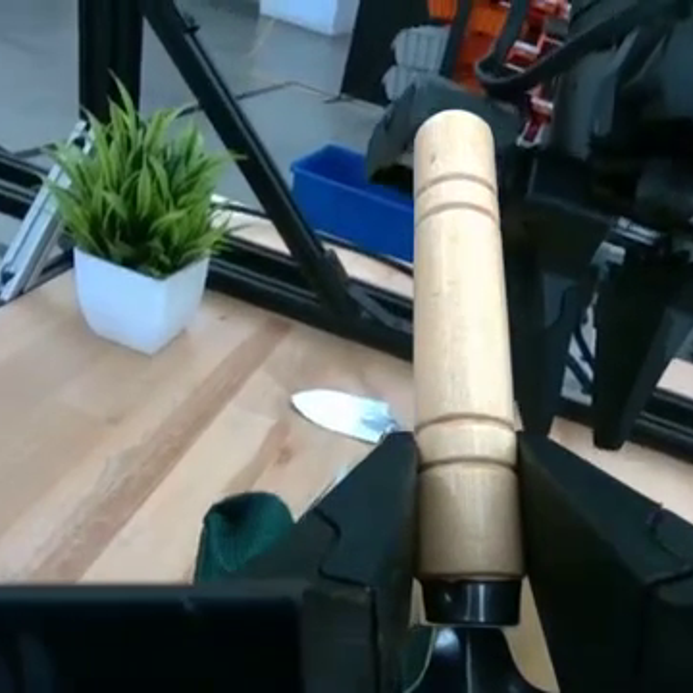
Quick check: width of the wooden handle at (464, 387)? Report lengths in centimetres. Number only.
1.6
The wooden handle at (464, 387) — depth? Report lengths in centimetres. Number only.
10.3
